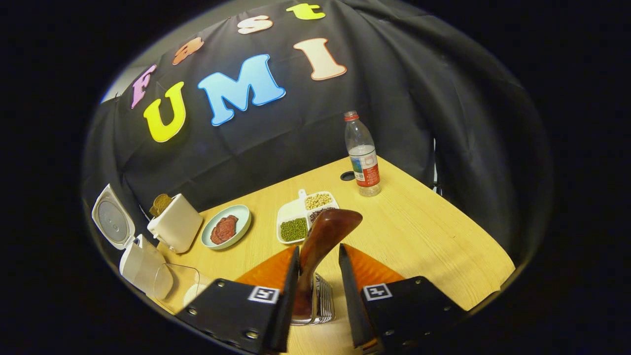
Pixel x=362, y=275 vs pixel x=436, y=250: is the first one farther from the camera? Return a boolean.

false

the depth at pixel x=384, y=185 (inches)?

14.6

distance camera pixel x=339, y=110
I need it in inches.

23.0

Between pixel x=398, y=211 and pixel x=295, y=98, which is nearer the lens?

pixel x=398, y=211

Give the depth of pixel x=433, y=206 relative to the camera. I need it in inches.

9.8

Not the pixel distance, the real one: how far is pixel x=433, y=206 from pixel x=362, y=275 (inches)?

10.3

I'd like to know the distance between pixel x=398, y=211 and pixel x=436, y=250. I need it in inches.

5.0

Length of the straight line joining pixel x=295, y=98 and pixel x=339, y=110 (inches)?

7.5

